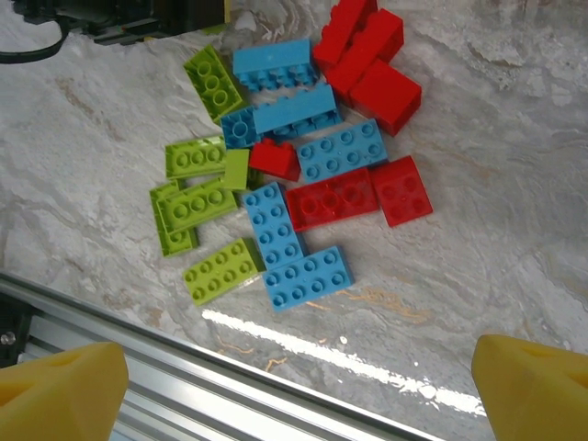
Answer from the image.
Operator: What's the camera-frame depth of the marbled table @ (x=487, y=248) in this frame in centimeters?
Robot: About 24.9 cm.
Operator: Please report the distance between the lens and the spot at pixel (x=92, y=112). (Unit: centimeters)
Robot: The camera is 37.0 cm from the spot at pixel (x=92, y=112).
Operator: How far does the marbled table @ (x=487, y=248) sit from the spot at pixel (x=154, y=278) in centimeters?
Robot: Approximately 28.0 cm.
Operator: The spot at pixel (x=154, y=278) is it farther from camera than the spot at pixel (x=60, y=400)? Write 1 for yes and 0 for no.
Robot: 1
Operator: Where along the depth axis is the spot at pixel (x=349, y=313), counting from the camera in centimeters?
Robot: 27.6 cm from the camera.
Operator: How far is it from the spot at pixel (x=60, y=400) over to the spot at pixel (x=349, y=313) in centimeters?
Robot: The distance is about 22.7 cm.
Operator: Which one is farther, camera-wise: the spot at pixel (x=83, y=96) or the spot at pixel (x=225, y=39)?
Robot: The spot at pixel (x=83, y=96) sits farther back.
